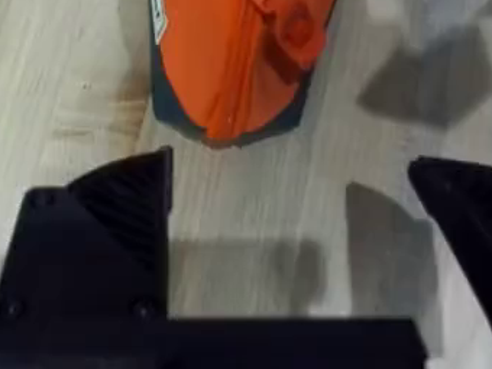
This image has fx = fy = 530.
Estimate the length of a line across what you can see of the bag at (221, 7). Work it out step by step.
Actual size ~ 8.7 cm
Edge pixels: (151, 7), (330, 7)
Size in the image = 330 - 151 = 179 px
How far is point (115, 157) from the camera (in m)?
0.28
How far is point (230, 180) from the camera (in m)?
0.28
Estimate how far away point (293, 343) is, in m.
0.10
